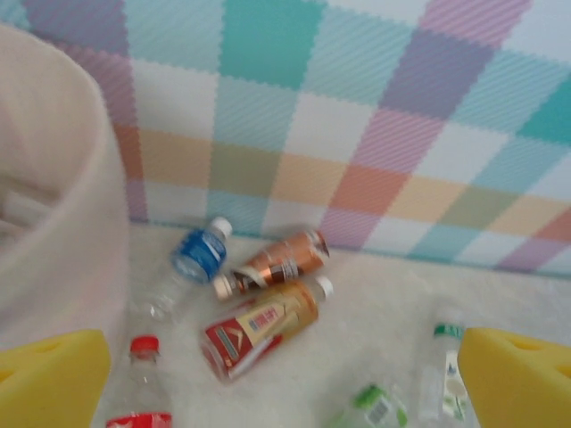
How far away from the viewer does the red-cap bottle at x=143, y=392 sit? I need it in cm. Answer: About 35.0 centimeters
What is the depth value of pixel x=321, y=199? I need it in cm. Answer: About 50.4 centimeters
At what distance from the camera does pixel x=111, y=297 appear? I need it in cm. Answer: About 24.6 centimeters
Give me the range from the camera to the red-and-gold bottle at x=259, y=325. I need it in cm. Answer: About 39.9 centimeters
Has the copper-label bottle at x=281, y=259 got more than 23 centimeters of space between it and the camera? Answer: Yes
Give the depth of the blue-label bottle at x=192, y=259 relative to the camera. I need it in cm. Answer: About 43.8 centimeters
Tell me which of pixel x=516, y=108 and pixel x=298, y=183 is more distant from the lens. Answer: Pixel x=298, y=183
